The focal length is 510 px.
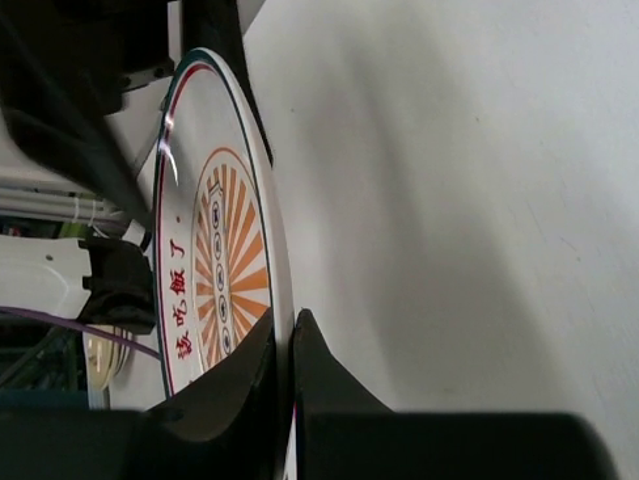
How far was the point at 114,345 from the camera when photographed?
0.78 metres

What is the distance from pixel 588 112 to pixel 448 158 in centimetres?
9.1

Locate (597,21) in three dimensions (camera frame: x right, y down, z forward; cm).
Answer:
(14.7, -11.5, 27.5)

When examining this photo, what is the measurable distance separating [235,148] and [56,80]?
75 mm

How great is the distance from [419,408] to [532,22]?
0.25 m

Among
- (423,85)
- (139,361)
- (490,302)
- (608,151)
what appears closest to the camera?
(608,151)

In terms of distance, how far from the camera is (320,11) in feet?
1.57

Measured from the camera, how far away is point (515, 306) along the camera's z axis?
29.4 centimetres

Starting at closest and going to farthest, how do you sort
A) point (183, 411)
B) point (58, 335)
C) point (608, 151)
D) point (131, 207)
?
point (183, 411) → point (131, 207) → point (608, 151) → point (58, 335)

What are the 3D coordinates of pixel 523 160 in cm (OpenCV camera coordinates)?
(11.8, -4.6, 30.0)

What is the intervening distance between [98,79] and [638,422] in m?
0.30

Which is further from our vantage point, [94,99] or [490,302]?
[490,302]

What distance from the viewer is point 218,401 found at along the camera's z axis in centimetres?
7.9

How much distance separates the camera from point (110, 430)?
0.106 feet

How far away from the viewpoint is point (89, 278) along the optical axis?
1.580 feet

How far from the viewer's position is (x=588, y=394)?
0.839ft

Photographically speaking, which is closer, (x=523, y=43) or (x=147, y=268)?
(x=523, y=43)

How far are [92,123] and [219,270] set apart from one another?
7.6cm

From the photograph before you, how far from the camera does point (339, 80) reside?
446 millimetres

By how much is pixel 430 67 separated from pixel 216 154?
21.8 centimetres

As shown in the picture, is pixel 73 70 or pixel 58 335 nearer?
pixel 73 70

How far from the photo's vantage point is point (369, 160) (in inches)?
15.92

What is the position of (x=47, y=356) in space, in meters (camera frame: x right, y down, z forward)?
(-1.630, 0.694, 3.006)
